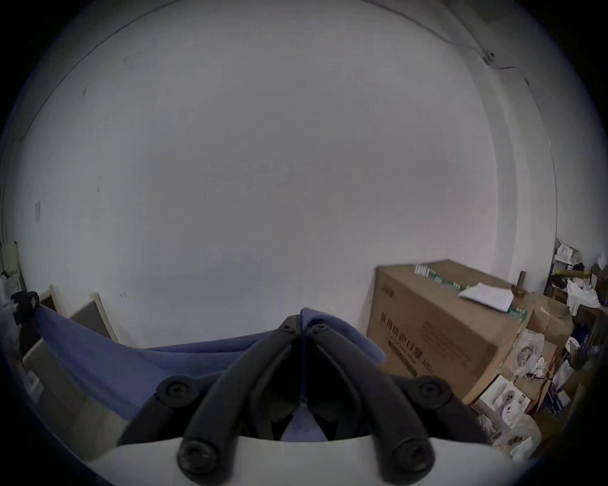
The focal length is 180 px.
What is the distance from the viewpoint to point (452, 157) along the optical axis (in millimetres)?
676

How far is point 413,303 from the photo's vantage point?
520 millimetres

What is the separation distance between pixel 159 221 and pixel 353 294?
2.919ft

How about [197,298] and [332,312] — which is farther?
[332,312]

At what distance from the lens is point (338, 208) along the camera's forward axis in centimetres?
67.1

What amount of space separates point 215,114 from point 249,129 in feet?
0.531

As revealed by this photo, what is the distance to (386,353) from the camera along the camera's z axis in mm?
639

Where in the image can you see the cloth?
(148, 358)

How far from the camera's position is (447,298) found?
0.439m

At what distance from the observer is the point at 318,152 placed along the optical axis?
61.3cm

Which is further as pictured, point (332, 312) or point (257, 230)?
point (332, 312)

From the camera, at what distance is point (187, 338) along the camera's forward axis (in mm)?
682

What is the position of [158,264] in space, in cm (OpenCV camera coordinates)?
(-61.6, 8.9, 59.6)

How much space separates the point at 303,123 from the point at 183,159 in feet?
1.562

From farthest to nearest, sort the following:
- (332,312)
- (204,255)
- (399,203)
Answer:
(332,312) → (399,203) → (204,255)

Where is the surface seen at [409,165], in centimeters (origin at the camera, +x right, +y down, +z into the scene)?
(47.2, -34.5, 66.6)

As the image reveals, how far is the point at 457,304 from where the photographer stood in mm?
397

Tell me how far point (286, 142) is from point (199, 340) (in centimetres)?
95.3
